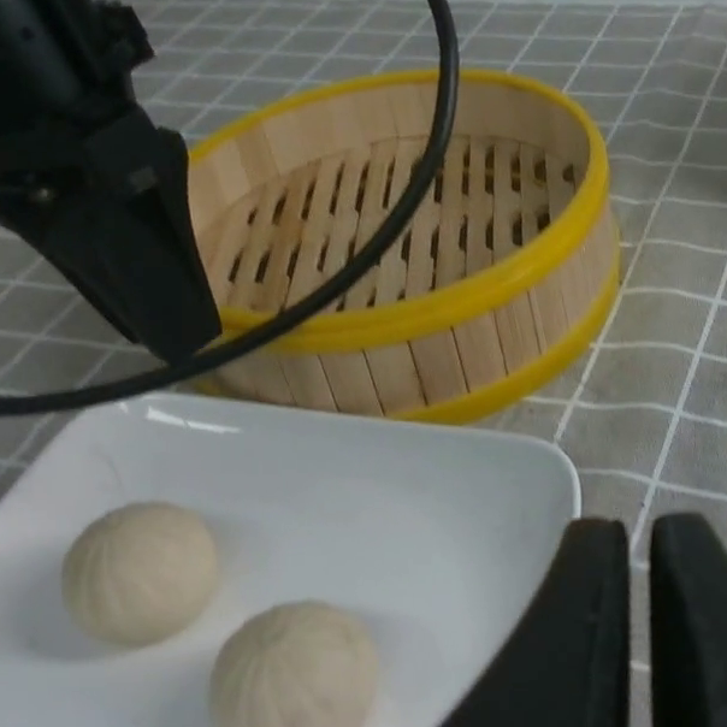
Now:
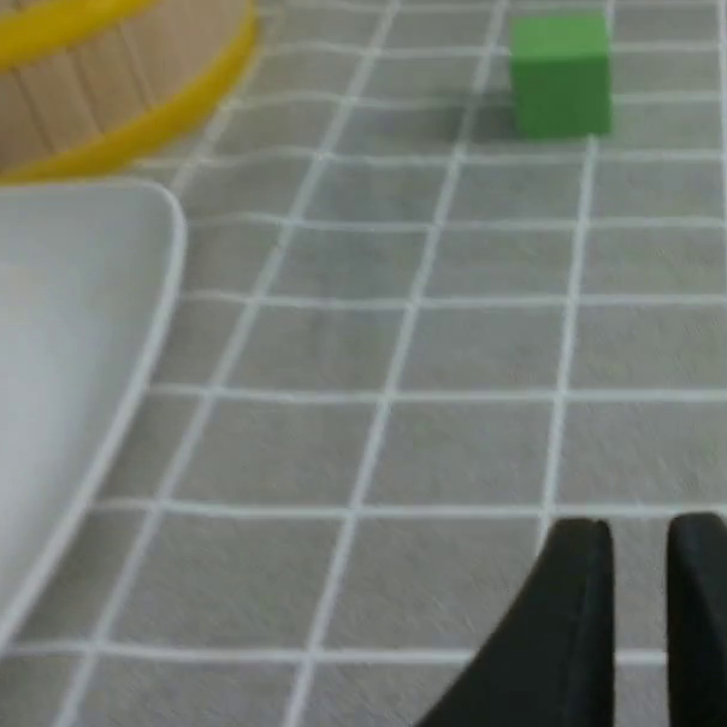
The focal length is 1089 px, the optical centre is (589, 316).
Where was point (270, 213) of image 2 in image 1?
[638, 472]
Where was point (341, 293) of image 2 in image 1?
hidden
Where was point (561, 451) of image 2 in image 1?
out of view
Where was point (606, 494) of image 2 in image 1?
out of view
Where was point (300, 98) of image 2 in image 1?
[655, 343]
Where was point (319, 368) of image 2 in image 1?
hidden
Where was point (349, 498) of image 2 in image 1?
out of view
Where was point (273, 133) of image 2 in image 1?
[634, 379]
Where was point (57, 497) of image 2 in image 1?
out of view
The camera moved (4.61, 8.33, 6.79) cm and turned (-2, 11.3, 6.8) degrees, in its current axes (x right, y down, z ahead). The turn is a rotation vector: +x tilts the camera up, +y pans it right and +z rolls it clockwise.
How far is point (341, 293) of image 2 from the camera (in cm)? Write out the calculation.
Same point in image 1: hidden, so can't triangulate
Depth by eye: about 34.1 cm
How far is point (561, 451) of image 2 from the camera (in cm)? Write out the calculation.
Same point in image 1: out of view, so can't triangulate
Depth by eye: about 28.7 cm
